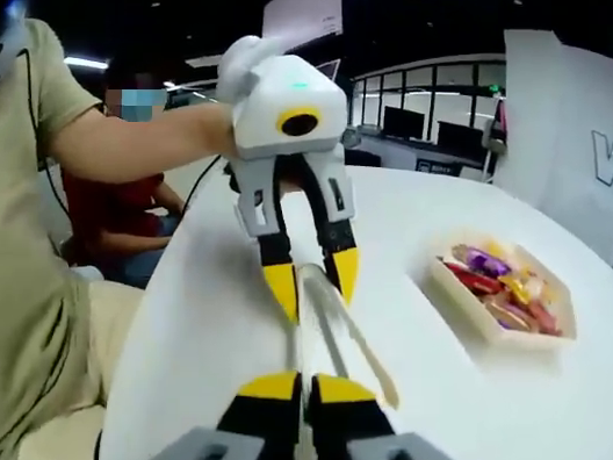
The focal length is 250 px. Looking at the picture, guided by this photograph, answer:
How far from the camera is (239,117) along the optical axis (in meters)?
0.139

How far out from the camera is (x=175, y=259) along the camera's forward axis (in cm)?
25.3

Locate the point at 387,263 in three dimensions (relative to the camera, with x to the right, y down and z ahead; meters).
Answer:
(0.091, 0.036, 0.264)

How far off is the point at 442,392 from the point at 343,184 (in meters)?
0.169

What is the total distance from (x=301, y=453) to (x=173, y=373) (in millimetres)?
99

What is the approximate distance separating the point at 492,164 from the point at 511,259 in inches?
99.23

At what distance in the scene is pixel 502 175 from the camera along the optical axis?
1884 mm

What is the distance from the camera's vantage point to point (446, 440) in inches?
3.37

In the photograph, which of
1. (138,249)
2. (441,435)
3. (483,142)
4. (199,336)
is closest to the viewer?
(441,435)

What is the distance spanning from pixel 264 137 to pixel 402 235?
9.95 inches

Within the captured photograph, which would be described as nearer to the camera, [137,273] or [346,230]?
[346,230]

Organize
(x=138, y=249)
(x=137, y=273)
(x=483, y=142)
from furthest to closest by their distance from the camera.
(x=483, y=142), (x=138, y=249), (x=137, y=273)

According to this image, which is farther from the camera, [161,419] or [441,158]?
[441,158]

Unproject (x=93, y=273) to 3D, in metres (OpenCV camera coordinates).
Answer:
(-0.540, 0.088, 0.436)

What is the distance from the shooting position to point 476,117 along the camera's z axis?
269.3 centimetres

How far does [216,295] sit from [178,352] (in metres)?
0.068

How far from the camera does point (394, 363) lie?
145mm

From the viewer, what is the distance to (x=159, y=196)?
80.3 centimetres

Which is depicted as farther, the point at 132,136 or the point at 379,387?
the point at 132,136

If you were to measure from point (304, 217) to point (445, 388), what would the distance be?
29.2 cm

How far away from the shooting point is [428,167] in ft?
6.679

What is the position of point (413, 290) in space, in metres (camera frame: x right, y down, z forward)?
(0.106, 0.058, 0.219)

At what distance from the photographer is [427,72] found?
10.842 feet
